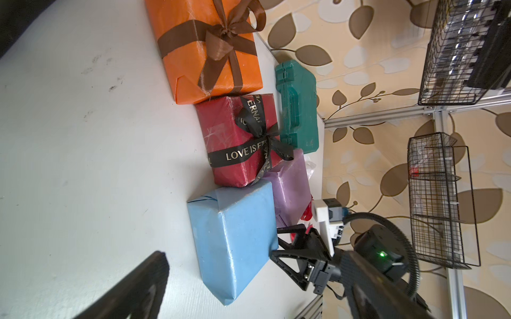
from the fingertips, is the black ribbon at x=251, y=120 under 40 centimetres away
yes
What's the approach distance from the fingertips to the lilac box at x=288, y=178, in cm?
about 26.5 centimetres
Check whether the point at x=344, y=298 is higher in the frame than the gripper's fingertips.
no
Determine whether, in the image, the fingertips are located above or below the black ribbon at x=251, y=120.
below
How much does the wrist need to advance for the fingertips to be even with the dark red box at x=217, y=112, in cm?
about 20.8 centimetres
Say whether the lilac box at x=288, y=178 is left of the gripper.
no
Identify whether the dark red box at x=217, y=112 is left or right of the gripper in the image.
left
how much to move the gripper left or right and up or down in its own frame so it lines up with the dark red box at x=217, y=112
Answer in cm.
left: 5.7 centimetres, up: 2.6 centimetres
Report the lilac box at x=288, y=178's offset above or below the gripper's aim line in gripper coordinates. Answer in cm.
down: 12.2 centimetres
